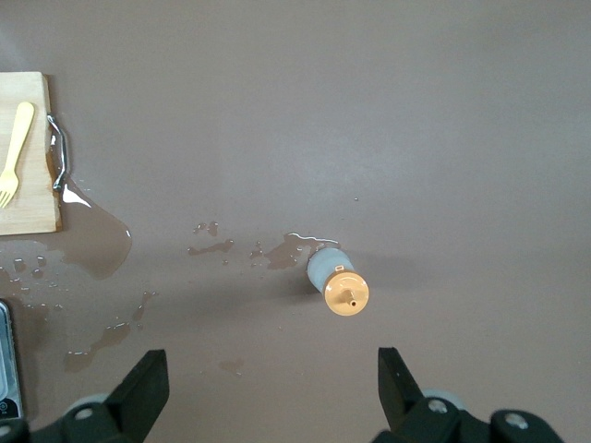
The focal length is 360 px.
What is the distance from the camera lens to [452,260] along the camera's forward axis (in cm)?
59.3

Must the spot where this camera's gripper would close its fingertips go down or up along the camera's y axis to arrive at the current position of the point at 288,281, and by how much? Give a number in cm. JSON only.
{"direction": "down", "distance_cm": 3.4}

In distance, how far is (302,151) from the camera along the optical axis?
570 mm

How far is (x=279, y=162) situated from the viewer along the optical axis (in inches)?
22.39

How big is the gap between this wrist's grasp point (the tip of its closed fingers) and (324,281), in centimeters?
28.5

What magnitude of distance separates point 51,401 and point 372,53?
0.76m

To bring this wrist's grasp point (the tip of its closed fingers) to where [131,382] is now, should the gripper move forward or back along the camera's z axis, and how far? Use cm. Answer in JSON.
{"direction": "back", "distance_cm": 4.4}

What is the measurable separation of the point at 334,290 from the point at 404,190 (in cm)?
24.3

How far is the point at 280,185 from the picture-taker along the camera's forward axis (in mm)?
571

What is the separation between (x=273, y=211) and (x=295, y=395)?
308 mm

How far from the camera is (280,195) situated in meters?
0.57

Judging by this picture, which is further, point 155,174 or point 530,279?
point 530,279

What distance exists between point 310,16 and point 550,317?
0.64 meters

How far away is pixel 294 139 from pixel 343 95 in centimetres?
10.7

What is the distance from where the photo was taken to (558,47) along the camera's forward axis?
22.87 inches

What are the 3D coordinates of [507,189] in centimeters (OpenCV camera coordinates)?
(34.9, -5.6, 59.0)

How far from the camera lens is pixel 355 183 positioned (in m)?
0.58

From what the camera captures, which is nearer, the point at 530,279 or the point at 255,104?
the point at 255,104

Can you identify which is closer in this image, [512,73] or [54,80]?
[54,80]

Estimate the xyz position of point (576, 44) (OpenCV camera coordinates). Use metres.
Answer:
(0.457, -0.292, 0.582)

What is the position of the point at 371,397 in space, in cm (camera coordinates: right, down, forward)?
(12.5, 29.4, 59.9)

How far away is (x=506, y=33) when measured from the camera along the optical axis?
0.58 meters

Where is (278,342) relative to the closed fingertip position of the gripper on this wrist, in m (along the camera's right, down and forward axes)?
(-0.021, 0.137, 0.422)

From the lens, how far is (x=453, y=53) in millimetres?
573

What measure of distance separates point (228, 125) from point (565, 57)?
1.844 ft
